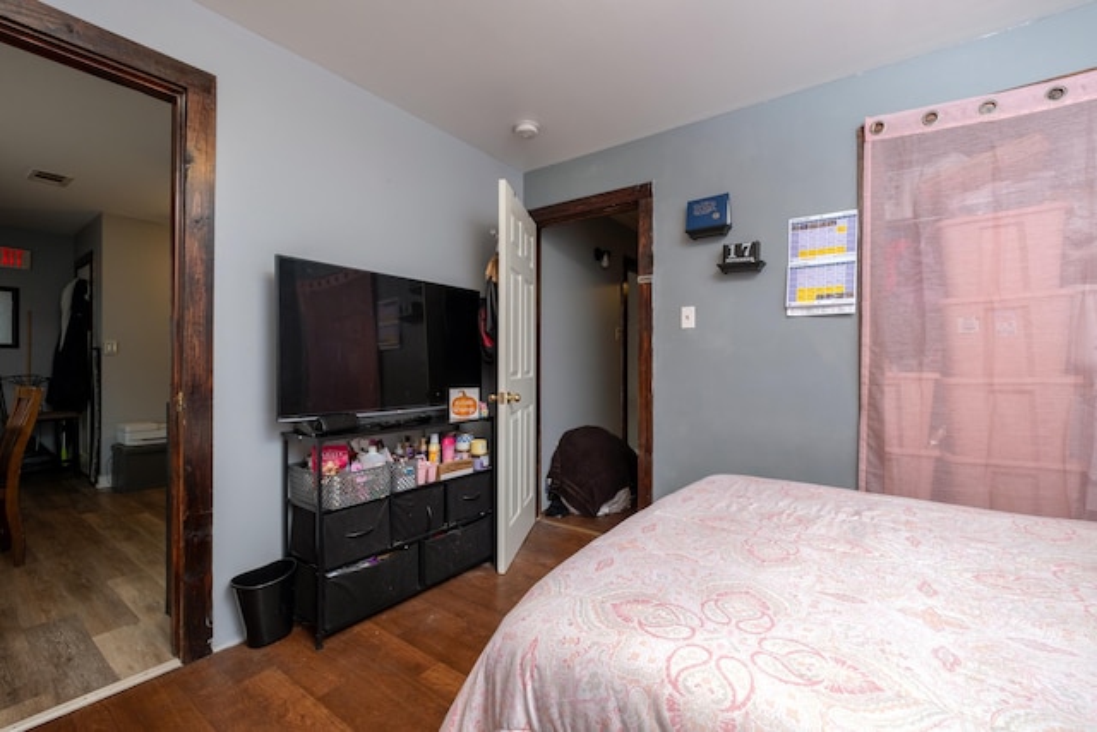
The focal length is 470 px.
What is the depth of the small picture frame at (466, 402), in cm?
253.8
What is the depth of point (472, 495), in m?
2.430
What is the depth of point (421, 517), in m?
2.180
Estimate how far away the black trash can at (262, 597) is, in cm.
180.7
